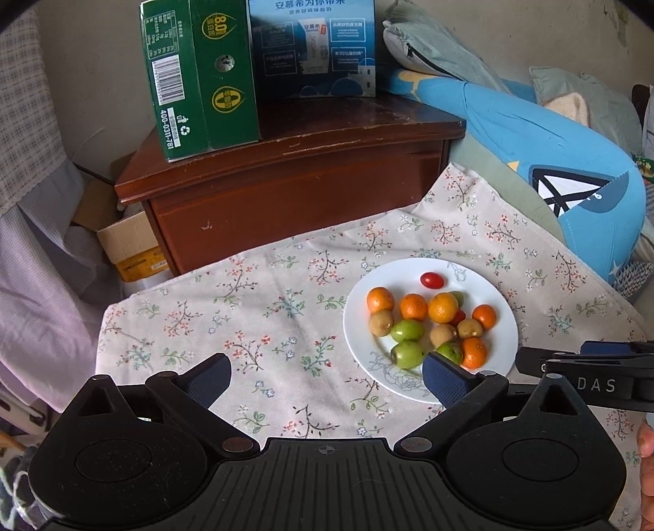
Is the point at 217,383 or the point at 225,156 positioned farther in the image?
the point at 225,156

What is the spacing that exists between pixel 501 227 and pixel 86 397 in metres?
0.459

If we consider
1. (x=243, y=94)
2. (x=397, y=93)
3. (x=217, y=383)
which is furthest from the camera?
(x=397, y=93)

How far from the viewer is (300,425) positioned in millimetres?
261

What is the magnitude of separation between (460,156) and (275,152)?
299 millimetres

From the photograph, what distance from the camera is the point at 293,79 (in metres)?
0.496

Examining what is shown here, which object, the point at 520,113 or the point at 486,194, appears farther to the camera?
the point at 486,194

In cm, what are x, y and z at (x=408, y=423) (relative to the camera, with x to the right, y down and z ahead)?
(7.5, 13.2, 25.7)

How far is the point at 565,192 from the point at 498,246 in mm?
143

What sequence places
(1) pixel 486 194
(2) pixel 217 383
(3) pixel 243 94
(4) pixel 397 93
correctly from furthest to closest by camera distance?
(4) pixel 397 93, (1) pixel 486 194, (3) pixel 243 94, (2) pixel 217 383

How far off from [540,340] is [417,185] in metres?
0.300

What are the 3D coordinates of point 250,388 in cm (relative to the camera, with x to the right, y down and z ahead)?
(-7.9, 10.8, 29.2)

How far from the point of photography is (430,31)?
1.342ft

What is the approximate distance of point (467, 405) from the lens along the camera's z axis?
0.075 meters

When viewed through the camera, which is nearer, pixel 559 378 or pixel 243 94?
pixel 559 378

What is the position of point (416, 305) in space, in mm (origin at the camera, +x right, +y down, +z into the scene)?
(96, 26, 321)

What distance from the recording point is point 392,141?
374 millimetres

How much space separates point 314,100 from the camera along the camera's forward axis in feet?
1.626

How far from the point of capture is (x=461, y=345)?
0.946 ft

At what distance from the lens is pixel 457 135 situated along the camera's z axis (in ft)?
1.322

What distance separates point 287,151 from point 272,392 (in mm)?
269

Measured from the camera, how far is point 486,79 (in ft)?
1.347

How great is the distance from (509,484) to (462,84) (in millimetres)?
520
